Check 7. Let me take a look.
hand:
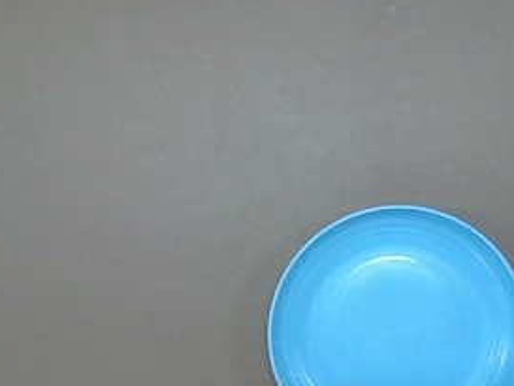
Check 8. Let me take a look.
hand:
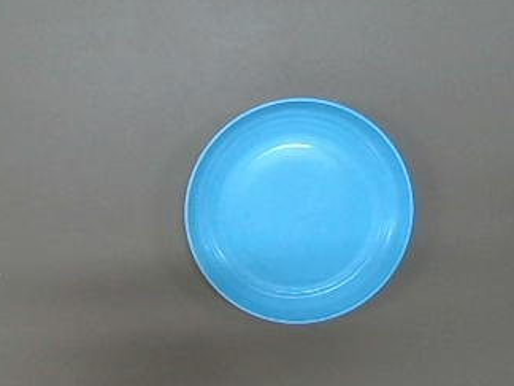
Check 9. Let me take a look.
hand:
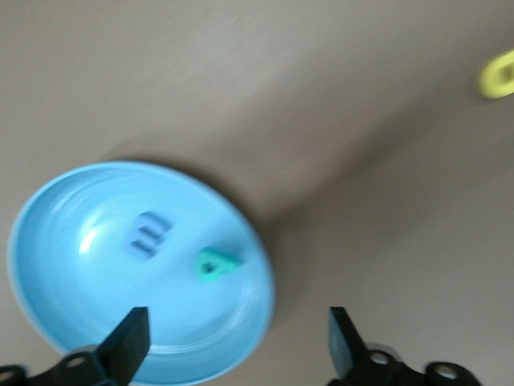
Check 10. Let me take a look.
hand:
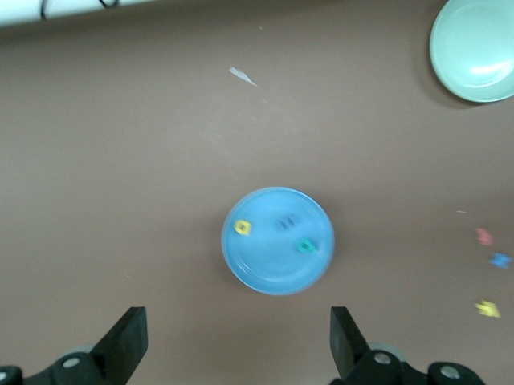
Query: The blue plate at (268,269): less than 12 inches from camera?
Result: no
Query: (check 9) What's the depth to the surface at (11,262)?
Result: ~9.1 inches
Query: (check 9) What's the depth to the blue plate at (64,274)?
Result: ~9.9 inches
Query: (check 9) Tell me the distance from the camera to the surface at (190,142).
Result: ~8.7 inches
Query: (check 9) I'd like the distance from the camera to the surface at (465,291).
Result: ~9.6 inches
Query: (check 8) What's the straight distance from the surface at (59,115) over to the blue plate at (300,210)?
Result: ~9.1 inches
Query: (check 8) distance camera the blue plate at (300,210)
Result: ~21.9 inches
